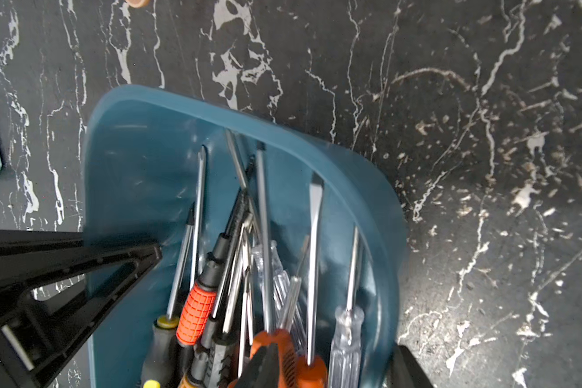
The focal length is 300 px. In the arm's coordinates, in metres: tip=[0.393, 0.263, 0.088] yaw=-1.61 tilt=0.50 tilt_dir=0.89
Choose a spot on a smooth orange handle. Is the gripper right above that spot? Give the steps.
Smooth orange handle: pixel (311, 376)
Going straight down, the gripper lands at: (390, 267)
Offset right in the picture: about -0.030 m
Offset up in the picture: about -0.047 m
Picture right, in the arm's axes = (cos(yaw), sin(yaw)) = (cos(-1.61), sin(-1.61)) = (-0.039, -0.999)
Picture up, in the arm's axes = (-sin(yaw), cos(yaw)) = (0.999, -0.039)
Move = offset right * picture right + offset up * picture up = -0.030 * (-0.039, -0.999) + (-0.047) * (0.999, -0.039) = (-0.046, 0.032) m
New position = tip + move = (0.393, 0.263) + (-0.046, 0.032) = (0.347, 0.295) m
Distance to move = sqrt((-0.046)^2 + 0.032^2) = 0.056 m
Lined up (within 0.02 m)? 0.056 >= 0.02, so no
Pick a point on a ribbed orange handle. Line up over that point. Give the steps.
Ribbed orange handle: pixel (202, 298)
Going straight down, the gripper lands at: (390, 267)
Offset right in the picture: about -0.100 m
Offset up in the picture: about -0.021 m
Picture right, in the arm's axes = (cos(yaw), sin(yaw)) = (cos(-1.61), sin(-1.61)) = (-0.039, -0.999)
Picture up, in the arm's axes = (-sin(yaw), cos(yaw)) = (0.999, -0.039)
Move = offset right * picture right + offset up * picture up = -0.100 * (-0.039, -0.999) + (-0.021) * (0.999, -0.039) = (-0.017, 0.101) m
New position = tip + move = (0.393, 0.263) + (-0.017, 0.101) = (0.376, 0.364) m
Distance to move = sqrt((-0.017)^2 + 0.101^2) = 0.102 m
Already lined up (within 0.02 m)? 0.102 >= 0.02, so no
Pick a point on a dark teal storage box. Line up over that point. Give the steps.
Dark teal storage box: pixel (148, 128)
Going straight down, the gripper lands at: (390, 267)
Offset right in the picture: about -0.116 m
Offset up in the picture: about 0.069 m
Picture right, in the arm's axes = (cos(yaw), sin(yaw)) = (cos(-1.61), sin(-1.61)) = (-0.039, -0.999)
Picture up, in the arm's axes = (-sin(yaw), cos(yaw)) = (0.999, -0.039)
Move = offset right * picture right + offset up * picture up = -0.116 * (-0.039, -0.999) + 0.069 * (0.999, -0.039) = (0.073, 0.113) m
New position = tip + move = (0.393, 0.263) + (0.073, 0.113) = (0.466, 0.376) m
Distance to move = sqrt(0.073^2 + 0.113^2) = 0.135 m
Already lined up (within 0.02 m)? 0.135 >= 0.02, so no
